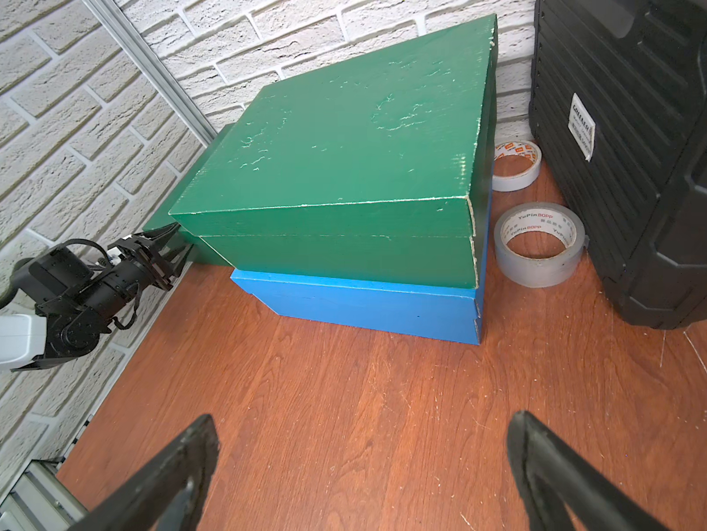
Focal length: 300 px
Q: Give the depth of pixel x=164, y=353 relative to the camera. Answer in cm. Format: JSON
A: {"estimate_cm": 59.7}
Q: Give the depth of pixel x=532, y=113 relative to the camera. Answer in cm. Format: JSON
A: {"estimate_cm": 46.0}
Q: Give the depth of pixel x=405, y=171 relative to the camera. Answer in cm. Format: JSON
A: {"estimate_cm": 22.9}
